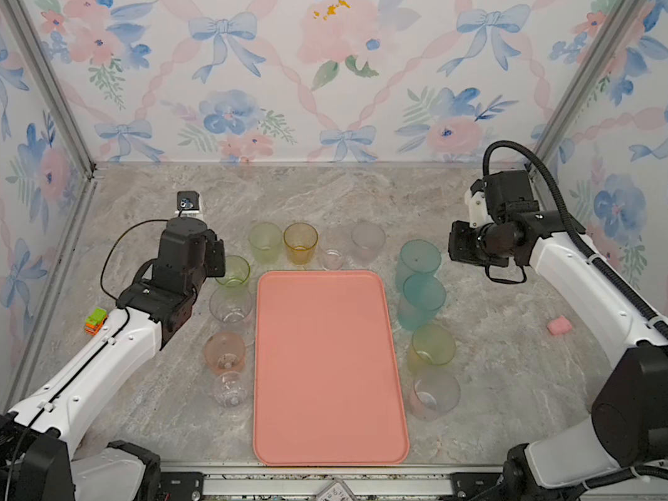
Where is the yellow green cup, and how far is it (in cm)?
(436, 346), 83.7 cm
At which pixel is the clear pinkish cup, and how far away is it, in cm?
(435, 393), 86.5 cm
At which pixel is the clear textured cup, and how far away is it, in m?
(369, 239), 1.000 m
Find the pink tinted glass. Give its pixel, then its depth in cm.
(223, 351), 88.7 cm
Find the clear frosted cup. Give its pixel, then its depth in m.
(334, 252), 1.061 m
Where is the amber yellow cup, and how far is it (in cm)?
(295, 234), 104.7 cm
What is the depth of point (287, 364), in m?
0.893
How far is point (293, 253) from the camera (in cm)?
100.1
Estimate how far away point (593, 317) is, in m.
0.520
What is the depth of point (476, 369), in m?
0.899
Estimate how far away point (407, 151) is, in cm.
126.8
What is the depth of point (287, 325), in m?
0.944
